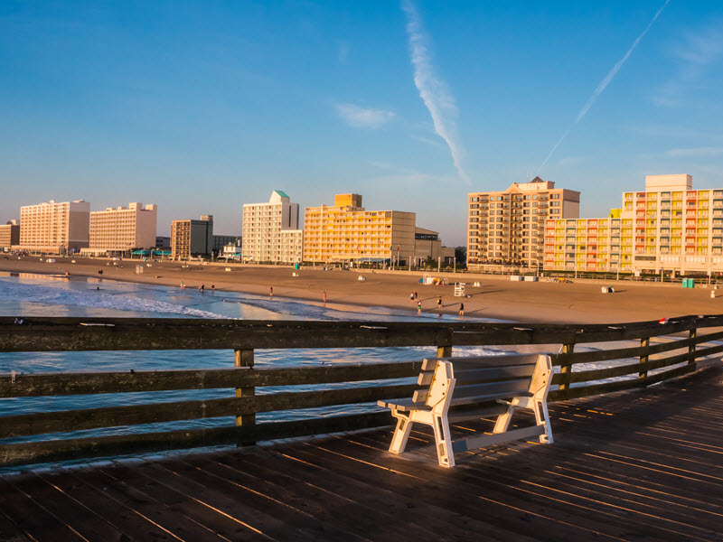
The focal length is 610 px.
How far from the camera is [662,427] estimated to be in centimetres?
652

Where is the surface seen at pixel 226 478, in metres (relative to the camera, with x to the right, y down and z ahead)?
(-0.95, 1.46, 4.30)

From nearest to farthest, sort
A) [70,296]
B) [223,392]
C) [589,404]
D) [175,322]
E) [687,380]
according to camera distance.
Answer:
1. [175,322]
2. [589,404]
3. [687,380]
4. [223,392]
5. [70,296]

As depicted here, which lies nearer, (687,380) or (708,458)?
(708,458)

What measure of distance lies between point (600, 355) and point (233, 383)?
5.41 meters

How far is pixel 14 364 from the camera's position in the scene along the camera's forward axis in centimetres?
1662

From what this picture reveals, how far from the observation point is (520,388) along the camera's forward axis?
538 cm

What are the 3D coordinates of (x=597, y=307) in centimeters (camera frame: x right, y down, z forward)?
(1989, 309, 5060)

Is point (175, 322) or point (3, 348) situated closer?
point (3, 348)

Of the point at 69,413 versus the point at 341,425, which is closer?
the point at 69,413

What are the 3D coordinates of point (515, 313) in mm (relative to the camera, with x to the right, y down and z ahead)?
(11653, 3255, 45623)

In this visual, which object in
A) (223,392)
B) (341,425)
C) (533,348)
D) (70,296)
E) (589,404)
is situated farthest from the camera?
(70,296)

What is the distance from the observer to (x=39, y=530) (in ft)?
10.8

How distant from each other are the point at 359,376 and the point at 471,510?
1.87 meters

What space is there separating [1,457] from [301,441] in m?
2.30

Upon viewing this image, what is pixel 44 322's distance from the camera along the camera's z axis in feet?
13.8

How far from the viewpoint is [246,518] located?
3.59 meters

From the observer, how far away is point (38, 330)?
4.09 m

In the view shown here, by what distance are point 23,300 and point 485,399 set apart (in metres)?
48.8

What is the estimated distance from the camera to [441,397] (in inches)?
183

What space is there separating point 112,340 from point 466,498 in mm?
2717

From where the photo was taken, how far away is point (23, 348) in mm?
4048

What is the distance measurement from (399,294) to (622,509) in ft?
198
